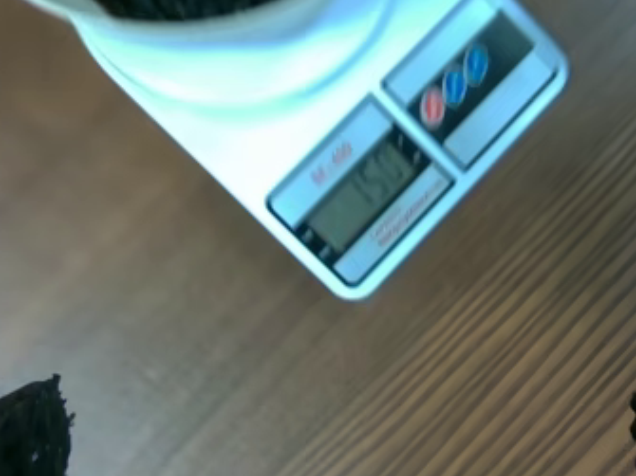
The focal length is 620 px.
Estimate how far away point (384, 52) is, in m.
0.27
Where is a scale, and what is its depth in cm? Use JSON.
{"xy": [352, 118], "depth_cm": 27.1}
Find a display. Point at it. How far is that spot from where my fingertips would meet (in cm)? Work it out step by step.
Where the fingertips would meet: at (362, 420), depth ~ 9.5 cm
Display: at (373, 184), depth ~ 27.3 cm
Forward = object depth - fingertip depth = 27.3 - 9.5 = 17.8 cm
Right of the fingertips ~ 0.3 cm
Down from the fingertips ~ -4.2 cm
Total distance = sqrt(forward**2 + right**2 + down**2) = sqrt(17.8**2 + 0.3**2 + (-4.2)**2) = 18.3 cm
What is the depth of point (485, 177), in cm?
29.7
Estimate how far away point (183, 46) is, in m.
0.22
